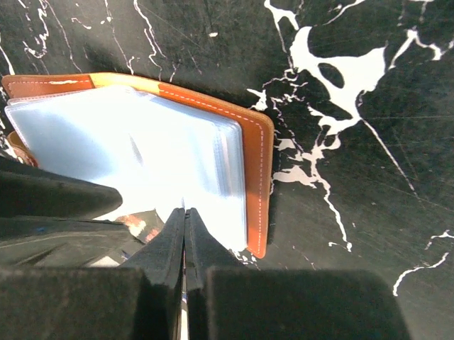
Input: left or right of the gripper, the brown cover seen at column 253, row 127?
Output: right
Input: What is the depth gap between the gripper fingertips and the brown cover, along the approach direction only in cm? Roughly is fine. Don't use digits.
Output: one centimetre
